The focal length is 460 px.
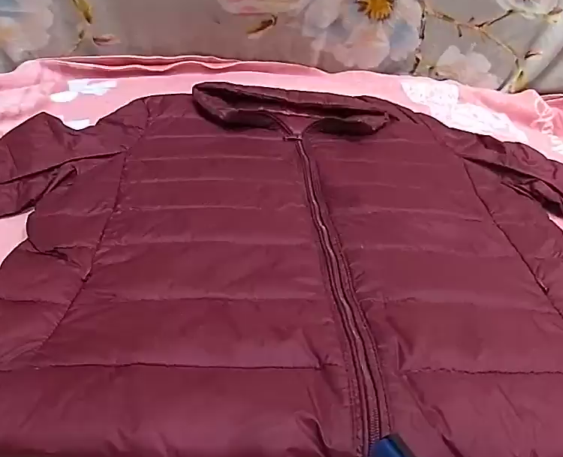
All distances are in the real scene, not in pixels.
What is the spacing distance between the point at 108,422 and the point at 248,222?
0.649 feet

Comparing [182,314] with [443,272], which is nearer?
[182,314]

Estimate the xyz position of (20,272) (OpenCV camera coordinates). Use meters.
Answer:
(-0.185, 0.027, 0.291)

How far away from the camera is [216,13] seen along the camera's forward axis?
680 millimetres

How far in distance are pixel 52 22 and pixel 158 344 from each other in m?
0.683

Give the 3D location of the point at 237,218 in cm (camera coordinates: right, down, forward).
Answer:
(-3.3, -0.7, 35.1)

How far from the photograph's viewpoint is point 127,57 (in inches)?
28.24

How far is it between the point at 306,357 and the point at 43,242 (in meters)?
0.239

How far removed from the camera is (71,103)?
0.635 m

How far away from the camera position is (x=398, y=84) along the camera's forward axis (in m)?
0.764

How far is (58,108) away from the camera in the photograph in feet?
2.042

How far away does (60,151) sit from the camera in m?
0.456

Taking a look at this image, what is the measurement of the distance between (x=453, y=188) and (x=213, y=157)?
0.239 metres

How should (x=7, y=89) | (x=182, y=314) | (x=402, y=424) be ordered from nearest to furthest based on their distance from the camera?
(x=402, y=424) < (x=182, y=314) < (x=7, y=89)

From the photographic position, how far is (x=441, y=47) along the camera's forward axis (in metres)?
0.770

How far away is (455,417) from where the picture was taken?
0.180 meters

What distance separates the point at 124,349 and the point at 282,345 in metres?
0.079

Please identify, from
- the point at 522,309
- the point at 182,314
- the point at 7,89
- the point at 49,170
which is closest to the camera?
the point at 182,314

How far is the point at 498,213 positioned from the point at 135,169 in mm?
350

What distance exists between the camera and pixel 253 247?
0.309 meters

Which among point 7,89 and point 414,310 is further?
point 7,89

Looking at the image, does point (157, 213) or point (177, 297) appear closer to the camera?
point (177, 297)

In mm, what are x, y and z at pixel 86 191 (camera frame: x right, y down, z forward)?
(-177, -38, 399)
